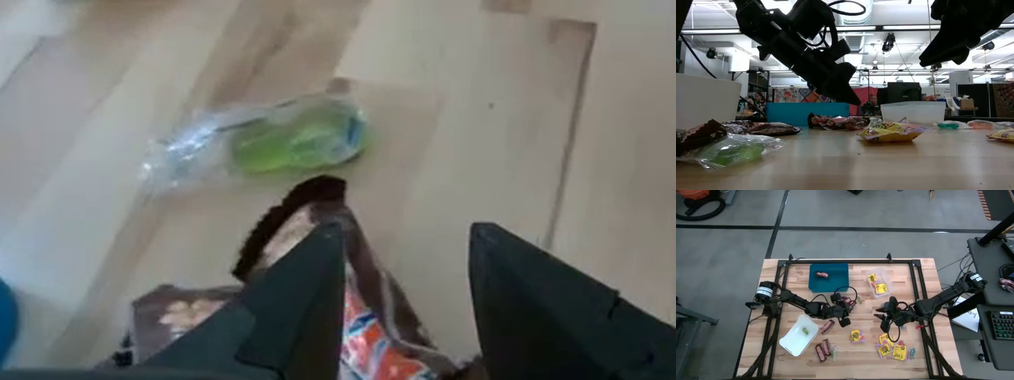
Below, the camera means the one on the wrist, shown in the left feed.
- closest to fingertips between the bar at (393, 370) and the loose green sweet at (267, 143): The bar.
